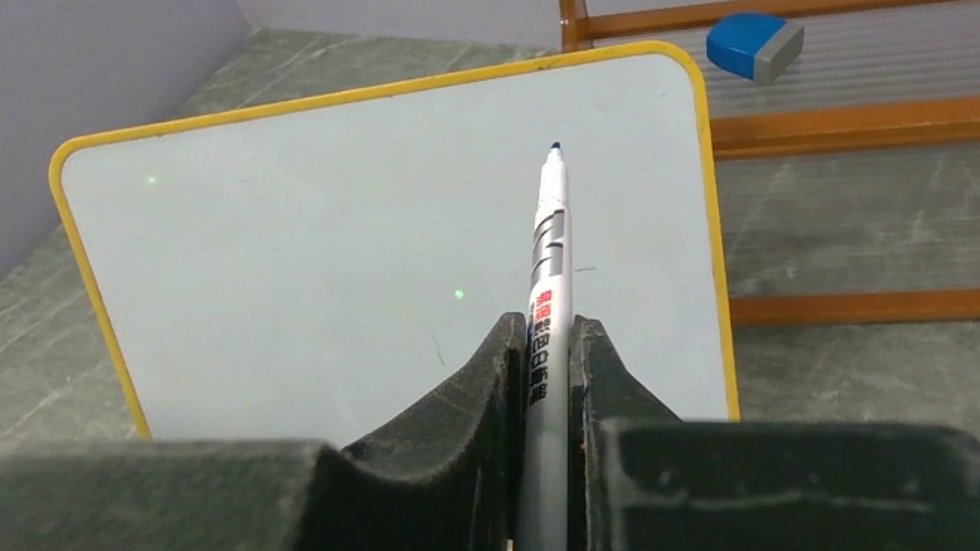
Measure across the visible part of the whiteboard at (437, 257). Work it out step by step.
Real span ≈ 34.6 cm
Edges: (92, 295), (717, 227)
Apparent span = √((717 - 92)² + (295 - 227)²) = 629 px
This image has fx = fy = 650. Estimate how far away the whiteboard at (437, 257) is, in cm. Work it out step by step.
Depth = focal length × real span / apparent span = 650 × 34.6 / 629 = 35.8 cm
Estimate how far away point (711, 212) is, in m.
0.324
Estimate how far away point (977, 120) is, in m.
0.363
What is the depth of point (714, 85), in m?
0.423
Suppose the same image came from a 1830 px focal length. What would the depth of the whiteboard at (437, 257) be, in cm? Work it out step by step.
Depth = focal length × real span / apparent span = 1830 × 34.6 / 629 = 100.7 cm
